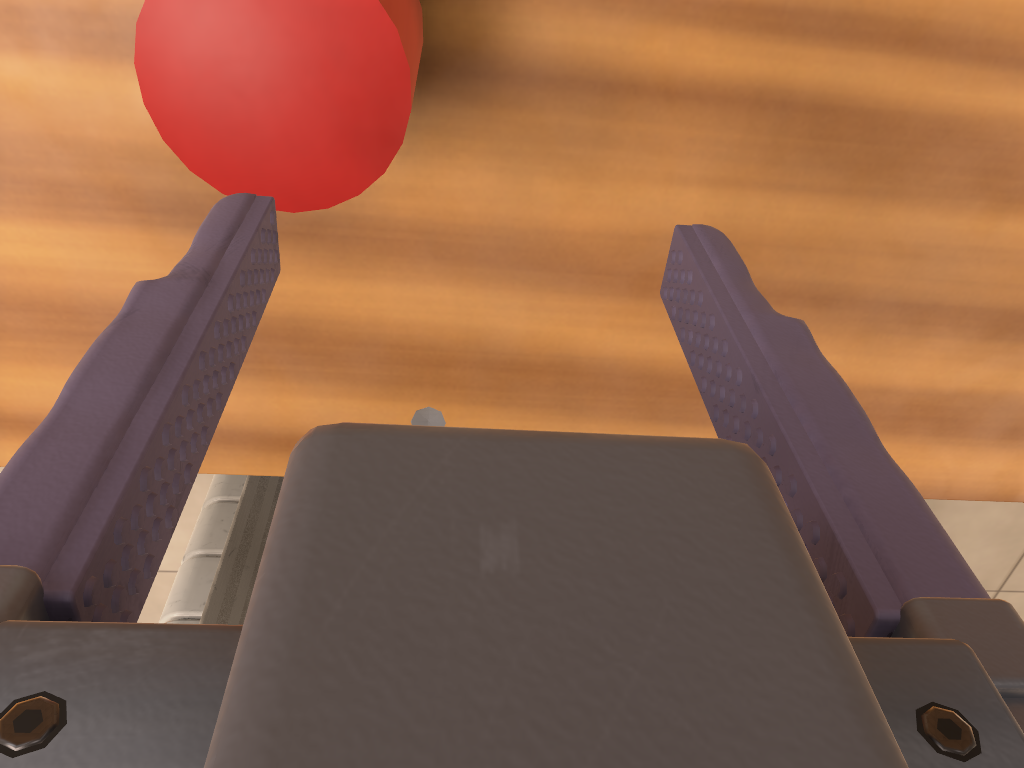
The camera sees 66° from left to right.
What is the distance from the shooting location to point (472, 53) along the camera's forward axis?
0.914 ft

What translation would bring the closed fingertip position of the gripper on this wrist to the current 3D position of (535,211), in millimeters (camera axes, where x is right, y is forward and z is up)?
(17, 149, 40)

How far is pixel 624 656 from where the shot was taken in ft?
0.124

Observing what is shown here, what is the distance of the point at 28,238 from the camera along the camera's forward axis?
311 millimetres

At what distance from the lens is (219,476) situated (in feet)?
3.050

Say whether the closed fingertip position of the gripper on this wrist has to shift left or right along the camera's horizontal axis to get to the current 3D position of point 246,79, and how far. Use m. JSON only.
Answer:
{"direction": "left", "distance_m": 0.059}

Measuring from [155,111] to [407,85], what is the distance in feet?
0.217

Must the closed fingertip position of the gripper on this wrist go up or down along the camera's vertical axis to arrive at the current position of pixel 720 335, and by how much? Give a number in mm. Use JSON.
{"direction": "down", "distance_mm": 20}

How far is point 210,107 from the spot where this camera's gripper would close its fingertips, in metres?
0.089

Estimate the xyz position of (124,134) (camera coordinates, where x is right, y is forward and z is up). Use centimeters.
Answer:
(-14.1, 28.9, 9.1)

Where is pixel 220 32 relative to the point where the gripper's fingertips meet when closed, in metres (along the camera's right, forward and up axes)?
(-0.063, 0.026, 0.057)

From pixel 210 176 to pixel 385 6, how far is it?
66mm

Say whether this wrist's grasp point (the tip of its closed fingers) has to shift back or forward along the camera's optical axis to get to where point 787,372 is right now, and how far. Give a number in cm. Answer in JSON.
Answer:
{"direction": "back", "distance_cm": 4.7}

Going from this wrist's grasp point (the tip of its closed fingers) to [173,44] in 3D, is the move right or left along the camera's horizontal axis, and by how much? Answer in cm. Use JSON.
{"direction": "left", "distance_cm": 7.6}

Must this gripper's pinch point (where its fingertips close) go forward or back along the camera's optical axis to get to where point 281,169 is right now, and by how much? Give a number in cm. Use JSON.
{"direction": "forward", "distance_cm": 4.7}

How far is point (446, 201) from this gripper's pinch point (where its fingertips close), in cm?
15.2

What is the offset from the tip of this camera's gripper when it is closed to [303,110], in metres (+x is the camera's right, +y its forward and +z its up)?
(-0.046, 0.038, 0.042)

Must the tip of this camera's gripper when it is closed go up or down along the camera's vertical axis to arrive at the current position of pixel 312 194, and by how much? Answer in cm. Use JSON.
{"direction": "up", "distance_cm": 2.4}

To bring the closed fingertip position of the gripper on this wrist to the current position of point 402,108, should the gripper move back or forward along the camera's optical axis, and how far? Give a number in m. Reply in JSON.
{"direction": "forward", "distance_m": 0.043}

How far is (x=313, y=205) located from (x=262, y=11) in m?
0.052
